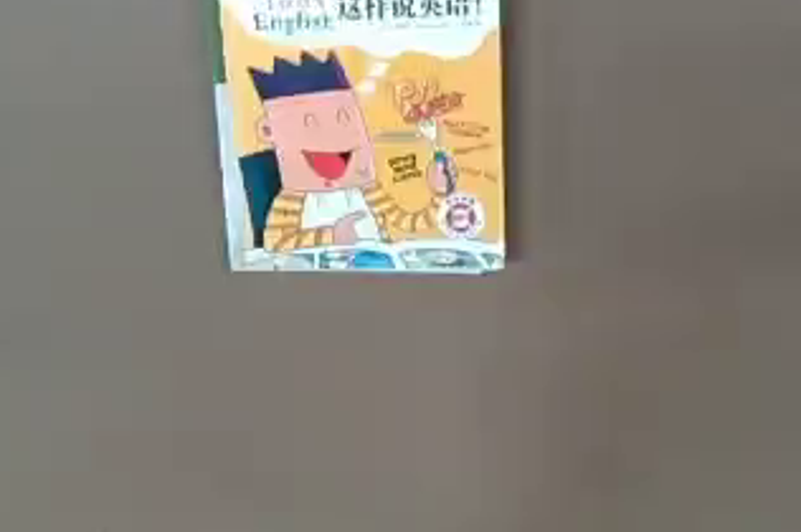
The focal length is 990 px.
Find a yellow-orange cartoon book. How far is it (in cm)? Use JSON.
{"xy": [361, 79], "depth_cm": 61.9}
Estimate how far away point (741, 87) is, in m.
0.628
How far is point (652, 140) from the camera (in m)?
0.642
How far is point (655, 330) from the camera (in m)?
0.680
